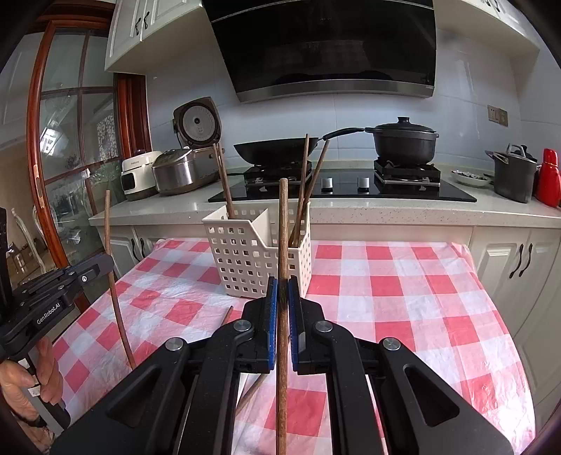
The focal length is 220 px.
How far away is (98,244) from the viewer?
0.993 metres

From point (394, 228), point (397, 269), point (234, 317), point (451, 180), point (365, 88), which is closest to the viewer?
point (234, 317)

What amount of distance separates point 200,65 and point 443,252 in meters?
1.371

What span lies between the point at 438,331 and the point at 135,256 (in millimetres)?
1001

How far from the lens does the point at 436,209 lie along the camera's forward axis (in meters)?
0.397

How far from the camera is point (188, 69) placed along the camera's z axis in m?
0.907

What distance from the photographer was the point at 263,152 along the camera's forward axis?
662 millimetres

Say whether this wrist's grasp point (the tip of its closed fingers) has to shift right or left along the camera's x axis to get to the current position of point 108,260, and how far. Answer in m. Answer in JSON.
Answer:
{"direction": "left", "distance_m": 0.172}

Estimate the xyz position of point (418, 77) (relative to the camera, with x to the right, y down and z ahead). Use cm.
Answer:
(56.9, -64.5, 59.6)

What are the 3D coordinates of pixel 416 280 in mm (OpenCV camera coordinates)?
(247, 89, 336)

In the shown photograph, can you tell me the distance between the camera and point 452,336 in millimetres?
207

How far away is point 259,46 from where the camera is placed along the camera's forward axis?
634mm

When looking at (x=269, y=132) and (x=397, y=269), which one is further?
(x=269, y=132)

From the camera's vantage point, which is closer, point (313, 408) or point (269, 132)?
point (313, 408)

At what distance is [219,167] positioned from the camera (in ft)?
1.148

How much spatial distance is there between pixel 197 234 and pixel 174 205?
0.158m

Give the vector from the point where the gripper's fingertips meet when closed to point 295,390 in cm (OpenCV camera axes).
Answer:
(1.4, 14.3, 6.7)

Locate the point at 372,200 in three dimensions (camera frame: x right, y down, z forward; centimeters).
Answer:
(21.6, -7.6, 48.5)

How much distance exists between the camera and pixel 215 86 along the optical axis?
36.80 inches

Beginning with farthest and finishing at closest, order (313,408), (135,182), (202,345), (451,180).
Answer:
(135,182)
(451,180)
(313,408)
(202,345)

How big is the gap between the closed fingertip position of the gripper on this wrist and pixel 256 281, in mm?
209

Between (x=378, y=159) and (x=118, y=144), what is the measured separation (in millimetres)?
1500

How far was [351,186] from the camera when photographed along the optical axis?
1.975ft

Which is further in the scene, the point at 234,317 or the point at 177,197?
the point at 177,197

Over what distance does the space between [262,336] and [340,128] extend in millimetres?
1019

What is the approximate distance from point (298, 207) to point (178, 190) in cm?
67.7

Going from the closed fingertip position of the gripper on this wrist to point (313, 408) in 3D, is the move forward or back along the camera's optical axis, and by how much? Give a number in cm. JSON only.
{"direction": "forward", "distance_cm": 4.2}
